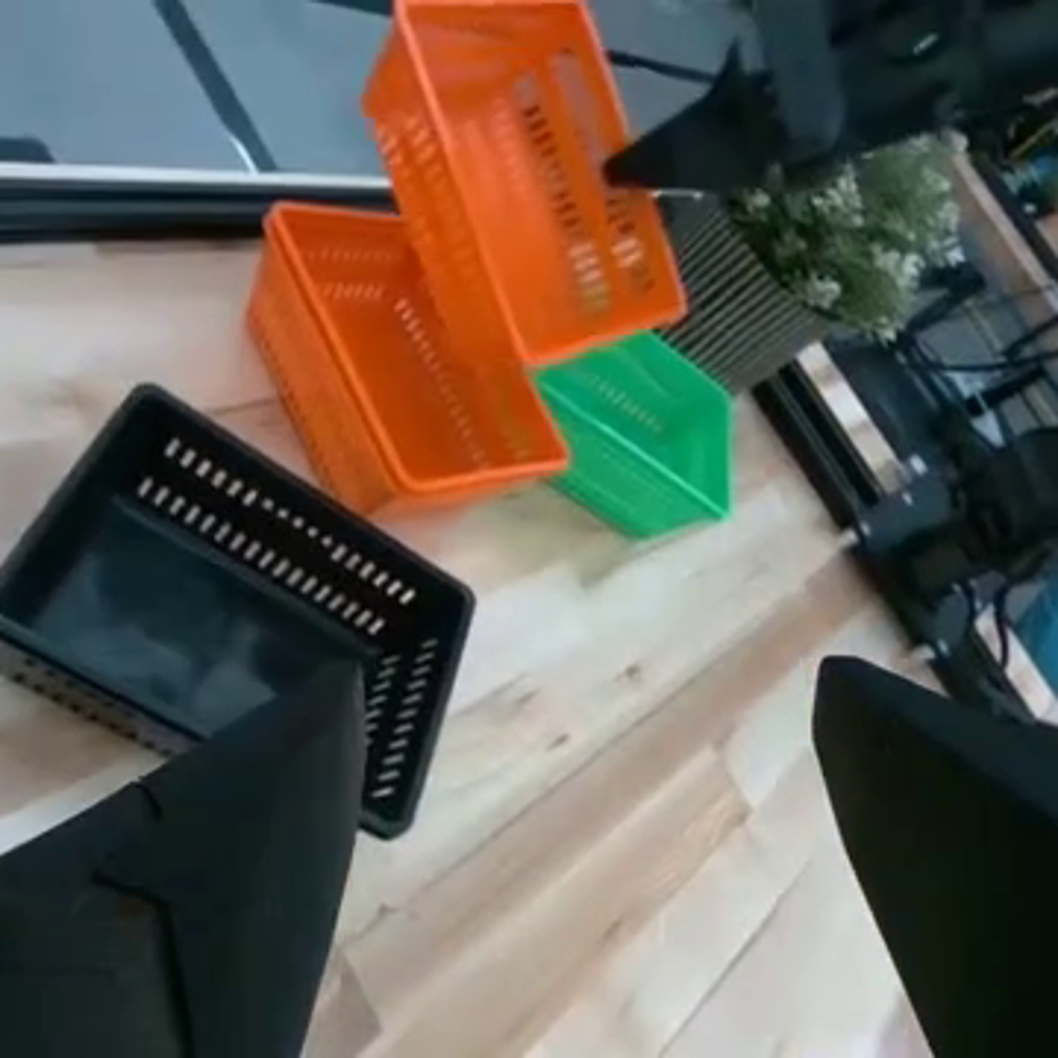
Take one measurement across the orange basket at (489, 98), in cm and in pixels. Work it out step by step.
Real span: about 10.8 cm
Opposite edges: (401, 207), (624, 131)
Span in the image = sqrt((624 - 401)^2 + (207 - 131)^2) = 236 px
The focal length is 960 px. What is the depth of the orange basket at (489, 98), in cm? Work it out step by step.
Distance = focal length * real span / span in the image = 960 * 10.8 / 236 = 43.9 cm
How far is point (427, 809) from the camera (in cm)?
41.1
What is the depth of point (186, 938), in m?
0.061
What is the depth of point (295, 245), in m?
0.452
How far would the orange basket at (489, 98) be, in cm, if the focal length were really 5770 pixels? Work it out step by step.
Distance = focal length * real span / span in the image = 5770 * 10.8 / 236 = 264.1 cm
